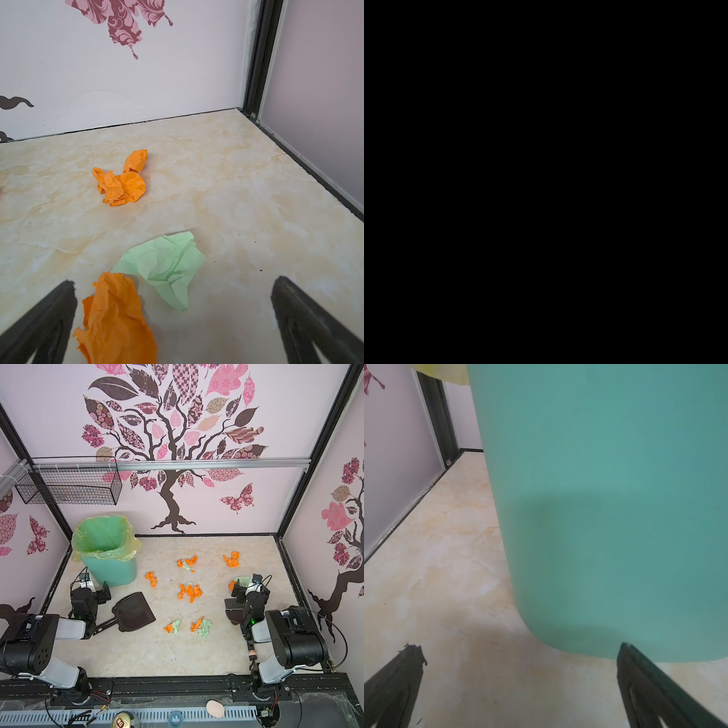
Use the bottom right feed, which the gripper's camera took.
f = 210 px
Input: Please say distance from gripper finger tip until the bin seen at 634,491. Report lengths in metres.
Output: 0.082 m
